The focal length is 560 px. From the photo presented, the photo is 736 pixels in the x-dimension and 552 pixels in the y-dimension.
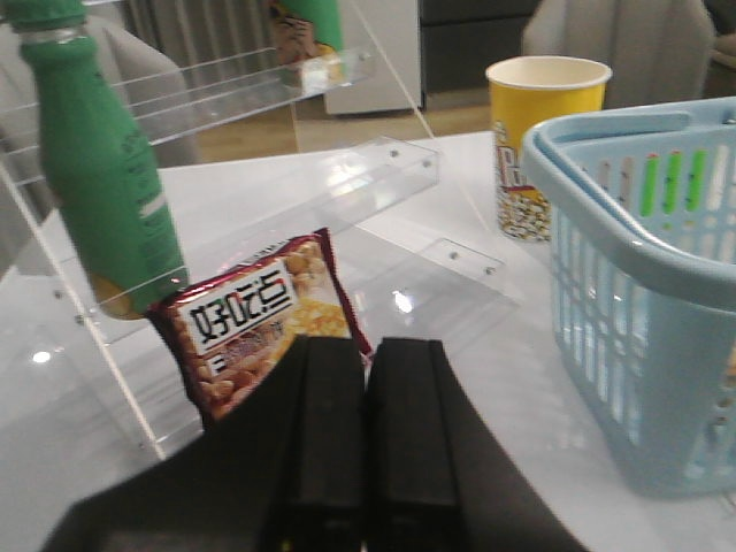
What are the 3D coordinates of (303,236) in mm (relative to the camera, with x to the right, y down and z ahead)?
(-49, -11, 420)

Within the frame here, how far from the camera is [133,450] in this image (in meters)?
0.418

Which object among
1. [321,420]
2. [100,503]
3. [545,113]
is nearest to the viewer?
[100,503]

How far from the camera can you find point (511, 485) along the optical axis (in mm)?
73

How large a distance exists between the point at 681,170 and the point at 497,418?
238 mm

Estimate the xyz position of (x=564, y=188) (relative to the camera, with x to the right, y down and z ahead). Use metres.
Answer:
(0.115, -0.037, 0.333)

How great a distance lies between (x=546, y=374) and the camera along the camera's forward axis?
0.456 metres

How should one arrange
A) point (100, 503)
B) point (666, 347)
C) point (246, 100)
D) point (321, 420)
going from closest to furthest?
point (100, 503) → point (321, 420) → point (666, 347) → point (246, 100)

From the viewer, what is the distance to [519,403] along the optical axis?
431 millimetres

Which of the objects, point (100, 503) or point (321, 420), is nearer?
point (100, 503)

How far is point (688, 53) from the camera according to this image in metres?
1.391

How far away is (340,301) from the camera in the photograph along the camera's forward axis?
0.437 meters

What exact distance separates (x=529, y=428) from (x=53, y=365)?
0.410 m

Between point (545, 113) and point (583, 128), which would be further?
point (545, 113)

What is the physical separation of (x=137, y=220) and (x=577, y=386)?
340 mm

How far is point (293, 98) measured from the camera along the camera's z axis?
505 mm

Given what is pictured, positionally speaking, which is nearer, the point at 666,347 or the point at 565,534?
the point at 565,534

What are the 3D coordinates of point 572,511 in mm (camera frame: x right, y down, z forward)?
(126, 161, 352)

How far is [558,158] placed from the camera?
358 millimetres

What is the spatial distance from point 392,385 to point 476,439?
0.69 inches

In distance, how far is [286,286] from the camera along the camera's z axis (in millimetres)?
401

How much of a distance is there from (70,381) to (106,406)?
2.13 inches
